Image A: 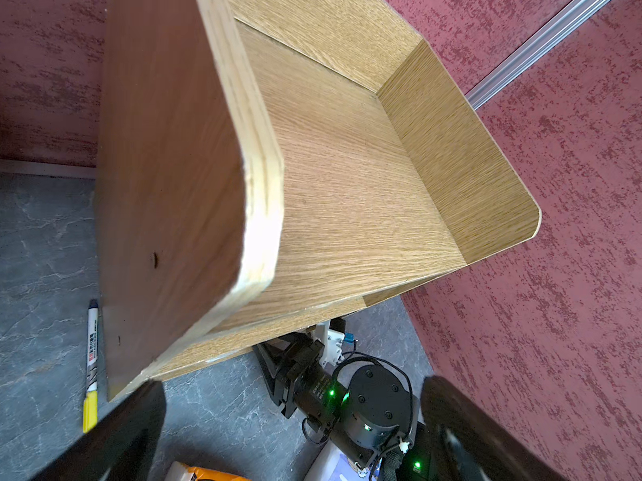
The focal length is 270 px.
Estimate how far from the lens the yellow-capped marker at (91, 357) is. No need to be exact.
approximately 12 in
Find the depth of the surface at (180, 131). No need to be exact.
approximately 3 in
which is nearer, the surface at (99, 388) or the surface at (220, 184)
the surface at (220, 184)
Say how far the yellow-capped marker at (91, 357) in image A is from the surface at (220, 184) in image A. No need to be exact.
approximately 15 in
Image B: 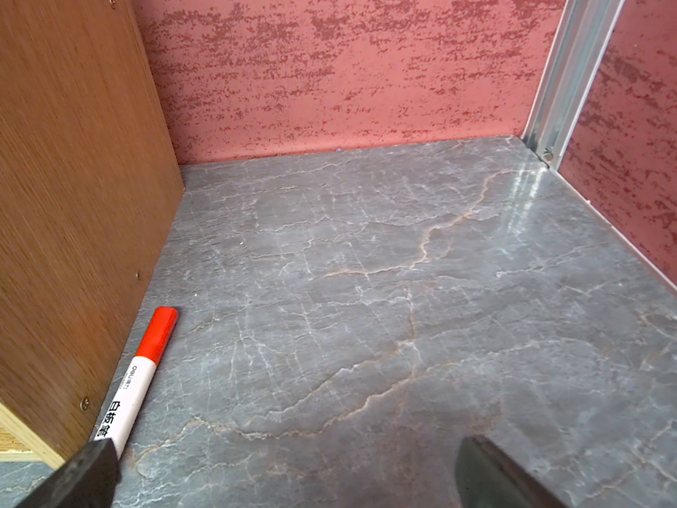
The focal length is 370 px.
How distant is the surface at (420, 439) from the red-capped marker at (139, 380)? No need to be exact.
approximately 6 in
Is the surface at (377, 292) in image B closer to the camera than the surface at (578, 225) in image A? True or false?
true
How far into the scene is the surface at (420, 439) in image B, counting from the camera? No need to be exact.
approximately 8 in
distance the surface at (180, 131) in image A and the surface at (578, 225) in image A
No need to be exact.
approximately 30 in
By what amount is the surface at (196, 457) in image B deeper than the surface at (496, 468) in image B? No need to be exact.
approximately 4 in
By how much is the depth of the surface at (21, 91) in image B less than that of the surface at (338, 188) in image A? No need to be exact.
3 in
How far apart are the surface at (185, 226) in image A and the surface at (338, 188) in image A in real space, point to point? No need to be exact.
approximately 6 in
